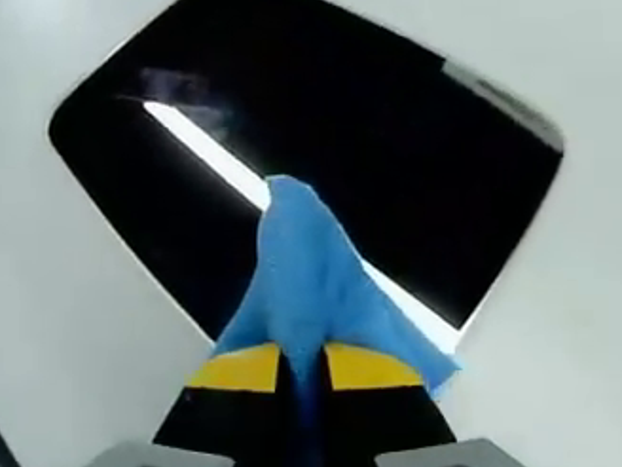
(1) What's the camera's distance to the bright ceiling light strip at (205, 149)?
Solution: Approx. 16.6 cm.
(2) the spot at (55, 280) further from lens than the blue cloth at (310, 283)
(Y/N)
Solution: Y.
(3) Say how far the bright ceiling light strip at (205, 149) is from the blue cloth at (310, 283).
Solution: Approx. 8.3 cm.
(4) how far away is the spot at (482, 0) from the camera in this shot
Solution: Approx. 18.4 cm.
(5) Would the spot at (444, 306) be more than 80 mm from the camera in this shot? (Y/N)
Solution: Y.
